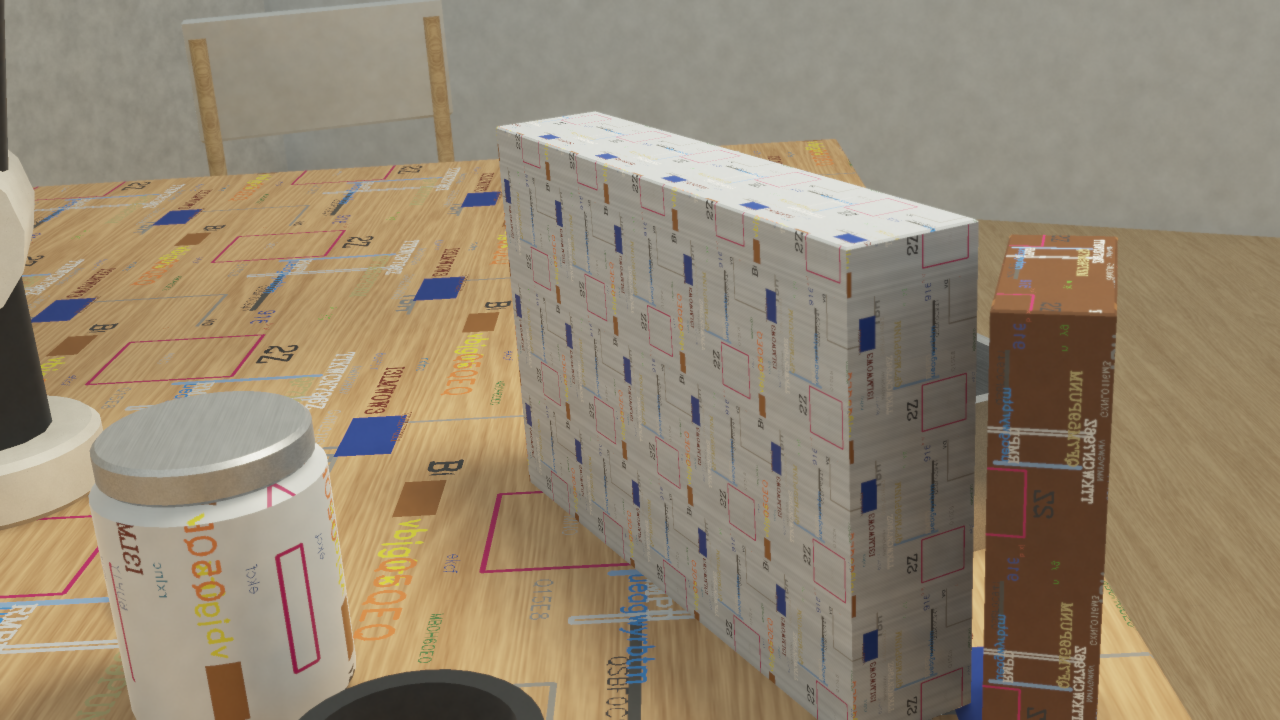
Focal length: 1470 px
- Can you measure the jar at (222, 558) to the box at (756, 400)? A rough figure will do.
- Somewhere around 203 millimetres.
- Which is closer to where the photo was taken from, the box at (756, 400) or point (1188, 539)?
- Looks like the box at (756, 400).
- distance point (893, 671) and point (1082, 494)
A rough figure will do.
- Just about 120 millimetres.
